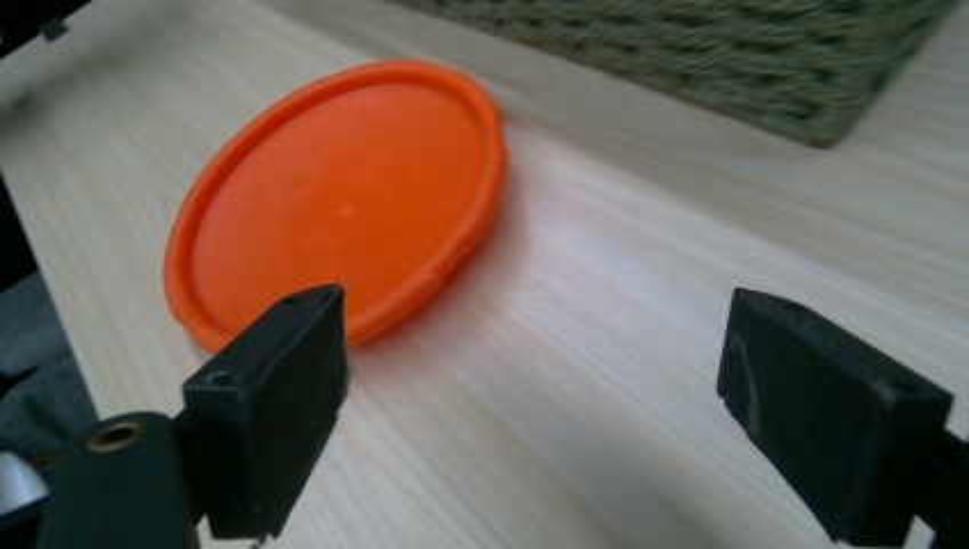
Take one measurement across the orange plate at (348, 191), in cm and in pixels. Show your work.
True span ~ 14.8 cm
Edges: (186, 325), (487, 99)
Apparent span = sqrt((487 - 186)**2 + (325 - 99)**2) = 376 px
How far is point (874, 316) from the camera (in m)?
0.139
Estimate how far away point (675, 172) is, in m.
0.184
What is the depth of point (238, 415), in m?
0.061
